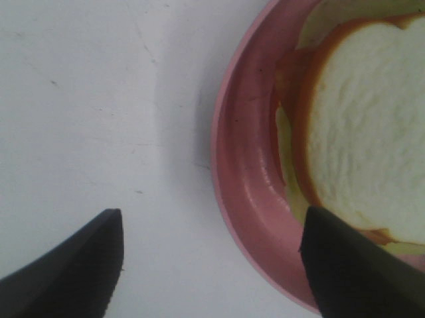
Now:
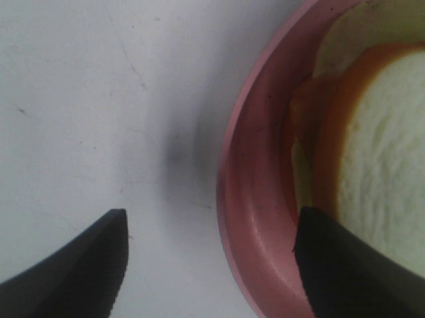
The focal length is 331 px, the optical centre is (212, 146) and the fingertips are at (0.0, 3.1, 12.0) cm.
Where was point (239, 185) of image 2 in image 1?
[233, 148]
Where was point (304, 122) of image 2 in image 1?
[284, 88]
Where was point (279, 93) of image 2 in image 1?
[269, 67]
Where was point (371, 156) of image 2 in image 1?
[336, 112]
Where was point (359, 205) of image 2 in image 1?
[326, 153]
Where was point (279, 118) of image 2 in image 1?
[270, 90]
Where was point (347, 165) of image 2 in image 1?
[315, 119]
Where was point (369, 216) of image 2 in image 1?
[335, 164]
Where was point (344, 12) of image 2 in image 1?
out of view
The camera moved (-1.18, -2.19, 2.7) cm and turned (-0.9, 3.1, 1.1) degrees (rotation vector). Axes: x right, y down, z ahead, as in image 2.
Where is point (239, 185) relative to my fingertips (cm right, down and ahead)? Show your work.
Match in image 1: (233, 148)
Lens distortion: small
Corrected for the turn = (233, 148) rotated by (0.9, -3.1, -1.1) degrees = (215, 143)
Parallax in y = 143 - 185 = -42 px
Pixels from centre = 143 - 146 = -3 px
Depth = (focal length * move down - pixels from centre * move ahead) / parallax = (331 * (-2.19) - (-3) * 2.7) / (-42) = (-724.89 - (-8.1)) / (-42) = -716.79 / (-42) = 17.1 cm
Right of the camera = (x - centre x) * depth / focal length = (239 - 212) * 17.1 / 331 = 1.4 cm
Down from the camera = (y - centre y) * depth / focal length = (185 - 146) * 17.1 / 331 = 2.0 cm
Offset = (right, down, depth) - fingertips = (1.4, 2.0, 17.1) - (0.0, 3.1, 12.0) = (1.4, -1.1, 5.1) cm
Between the fingers? no
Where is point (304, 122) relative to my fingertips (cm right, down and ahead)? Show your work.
Match in image 1: (284, 88)
Lens distortion: small
Corrected for the turn = (284, 88) rotated by (0.9, -3.1, -1.1) degrees = (264, 82)
Parallax in x = 264 - 304 = -40 px
Pixels from centre = 264 - 212 = 52 px
Depth = (focal length * move right - pixels from centre * move ahead) / parallax = (331 * (-1.18) - 52 * 2.7) / (-40) = (-390.58 - 140.4) / (-40) = -530.98 / (-40) = 13.3 cm
Right of the camera = (x - centre x) * depth / focal length = (304 - 212) * 13.3 / 331 = 3.7 cm
Down from the camera = (y - centre y) * depth / focal length = (122 - 146) * 13.3 / 331 = -1.0 cm
Offset = (right, down, depth) - fingertips = (3.7, -1.0, 13.3) - (0.0, 3.1, 12.0) = (3.7, -4.1, 1.3) cm
Between the fingers? no
